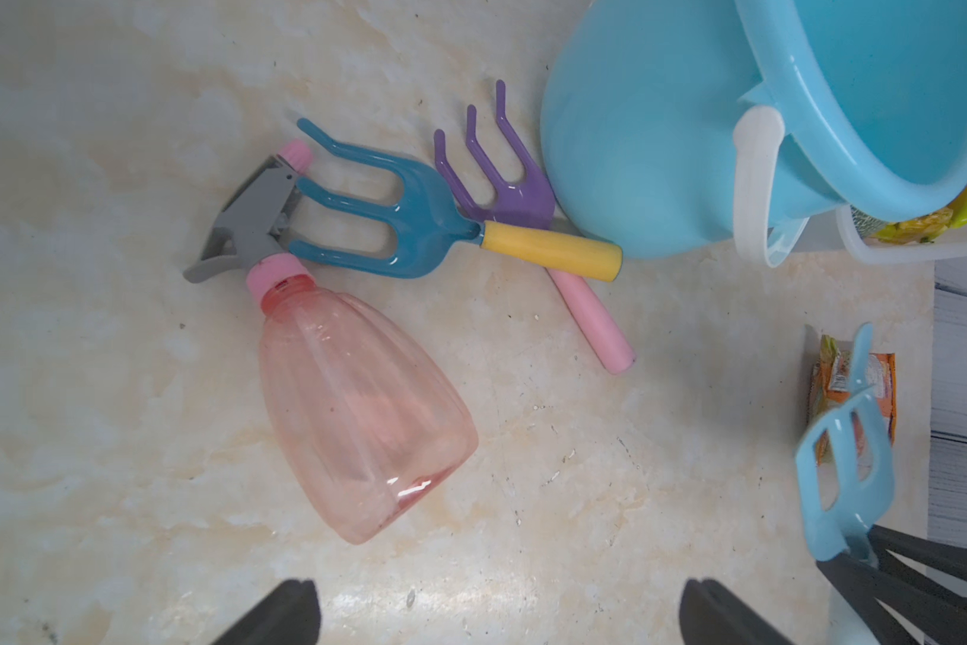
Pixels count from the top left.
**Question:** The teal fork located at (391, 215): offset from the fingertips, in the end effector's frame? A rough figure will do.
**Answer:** Left by 6 cm, up by 5 cm, forward by 20 cm.

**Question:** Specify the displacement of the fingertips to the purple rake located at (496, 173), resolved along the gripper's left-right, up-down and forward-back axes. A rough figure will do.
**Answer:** Right by 1 cm, up by 7 cm, forward by 25 cm.

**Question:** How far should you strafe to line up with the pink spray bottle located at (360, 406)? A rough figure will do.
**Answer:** Left by 6 cm.

